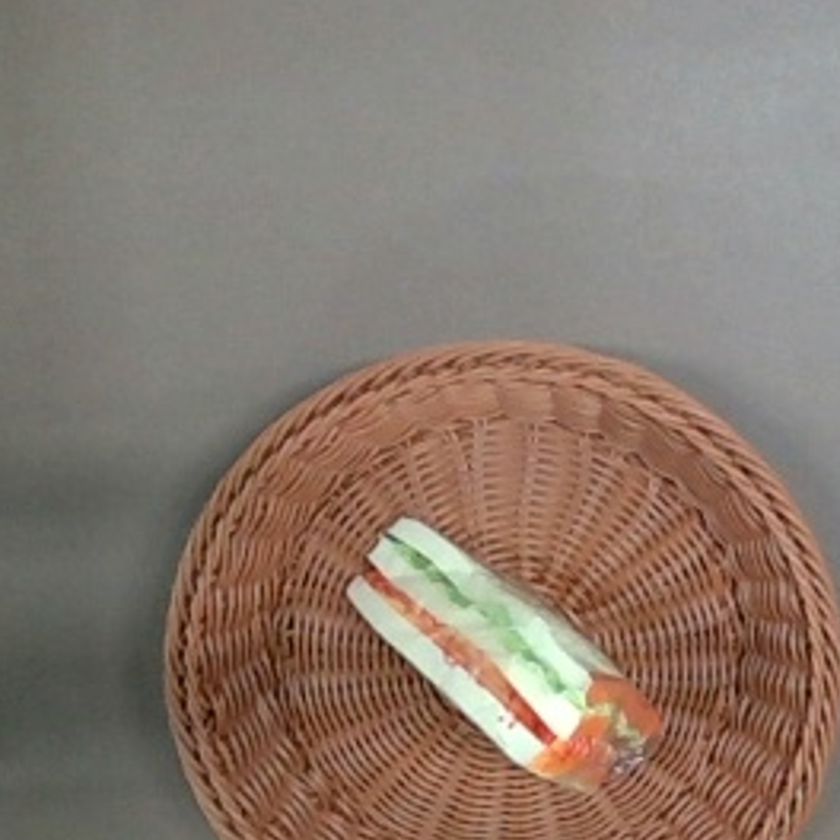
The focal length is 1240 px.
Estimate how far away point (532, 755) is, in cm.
46.0
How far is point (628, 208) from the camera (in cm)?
54.7
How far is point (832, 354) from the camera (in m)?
0.56
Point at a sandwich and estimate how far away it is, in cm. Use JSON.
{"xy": [507, 653], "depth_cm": 48.3}
